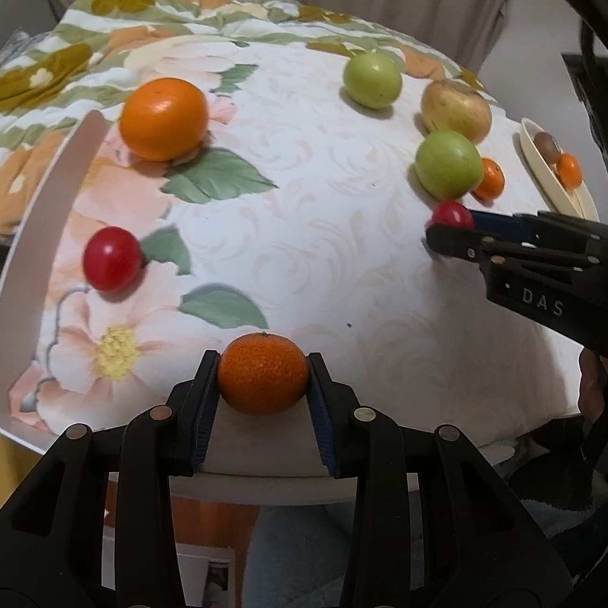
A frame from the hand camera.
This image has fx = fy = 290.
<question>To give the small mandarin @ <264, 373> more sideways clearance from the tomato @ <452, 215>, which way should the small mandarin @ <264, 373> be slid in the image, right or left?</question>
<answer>Left</answer>
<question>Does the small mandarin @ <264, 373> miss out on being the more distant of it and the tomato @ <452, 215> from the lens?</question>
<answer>Yes</answer>
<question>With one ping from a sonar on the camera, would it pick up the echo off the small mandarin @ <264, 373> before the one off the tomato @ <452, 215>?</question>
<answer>Yes</answer>
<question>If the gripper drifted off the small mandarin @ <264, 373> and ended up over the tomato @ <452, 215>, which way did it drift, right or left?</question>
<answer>Right</answer>
